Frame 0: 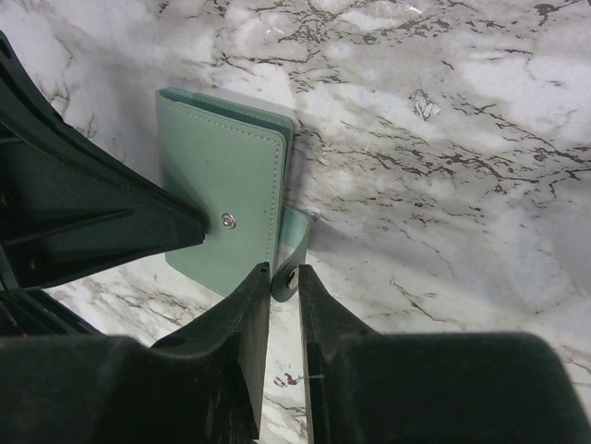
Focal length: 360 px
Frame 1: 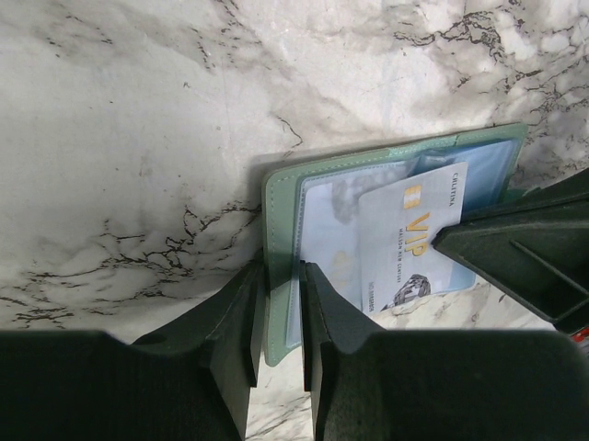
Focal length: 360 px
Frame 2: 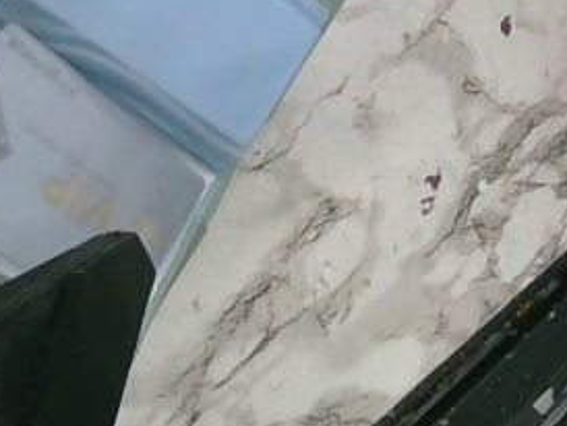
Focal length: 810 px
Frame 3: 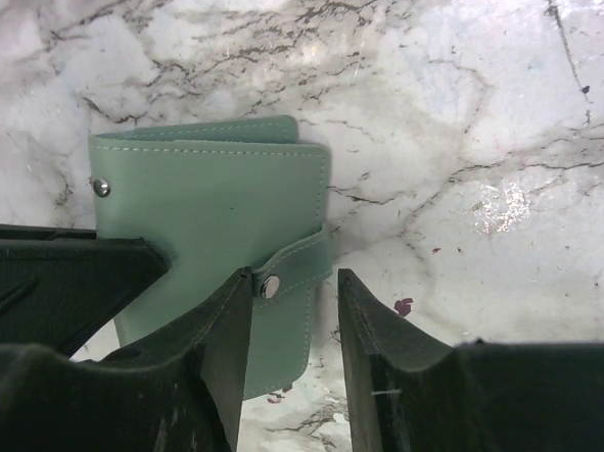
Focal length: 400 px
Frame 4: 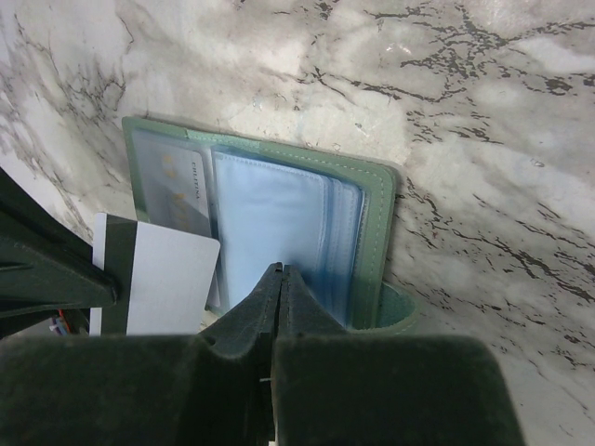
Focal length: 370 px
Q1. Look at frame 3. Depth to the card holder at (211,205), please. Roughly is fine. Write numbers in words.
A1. Fourteen centimetres.

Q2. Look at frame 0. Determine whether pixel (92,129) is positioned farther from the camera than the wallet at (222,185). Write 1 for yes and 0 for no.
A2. 1

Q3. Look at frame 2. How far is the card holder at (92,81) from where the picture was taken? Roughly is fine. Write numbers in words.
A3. Twenty-five centimetres.

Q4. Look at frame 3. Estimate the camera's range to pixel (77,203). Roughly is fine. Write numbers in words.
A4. Twenty centimetres.

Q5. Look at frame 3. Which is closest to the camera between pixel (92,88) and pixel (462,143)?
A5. Pixel (462,143).

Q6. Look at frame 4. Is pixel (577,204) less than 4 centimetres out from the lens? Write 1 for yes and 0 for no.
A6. 0

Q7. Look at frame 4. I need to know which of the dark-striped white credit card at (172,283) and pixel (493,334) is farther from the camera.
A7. The dark-striped white credit card at (172,283).

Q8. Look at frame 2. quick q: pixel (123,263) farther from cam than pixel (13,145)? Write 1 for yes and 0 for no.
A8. 0

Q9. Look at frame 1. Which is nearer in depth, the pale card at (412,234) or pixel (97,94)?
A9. Pixel (97,94).

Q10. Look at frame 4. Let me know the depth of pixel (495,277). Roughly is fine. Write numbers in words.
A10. Eleven centimetres.

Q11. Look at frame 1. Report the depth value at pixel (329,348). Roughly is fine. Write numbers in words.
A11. Six centimetres.

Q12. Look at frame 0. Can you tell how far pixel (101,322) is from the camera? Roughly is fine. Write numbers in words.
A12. Thirty-four centimetres.

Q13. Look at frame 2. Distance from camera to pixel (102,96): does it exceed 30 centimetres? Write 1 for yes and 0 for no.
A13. 0

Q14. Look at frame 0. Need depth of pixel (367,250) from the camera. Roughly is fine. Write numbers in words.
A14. Seventeen centimetres.

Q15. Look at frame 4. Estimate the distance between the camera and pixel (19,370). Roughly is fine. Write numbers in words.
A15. Three centimetres.

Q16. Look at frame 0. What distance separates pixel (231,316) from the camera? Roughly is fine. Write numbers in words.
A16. Nine centimetres.

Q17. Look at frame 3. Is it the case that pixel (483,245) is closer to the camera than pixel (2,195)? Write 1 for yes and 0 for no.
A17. 1

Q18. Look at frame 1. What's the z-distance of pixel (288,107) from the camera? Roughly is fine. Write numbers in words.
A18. Twelve centimetres.

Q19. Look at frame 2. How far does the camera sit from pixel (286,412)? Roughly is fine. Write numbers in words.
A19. Thirty-five centimetres.

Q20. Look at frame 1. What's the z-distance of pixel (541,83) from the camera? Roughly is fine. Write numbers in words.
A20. Nineteen centimetres.

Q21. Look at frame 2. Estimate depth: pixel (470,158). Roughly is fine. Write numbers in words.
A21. Thirty-seven centimetres.

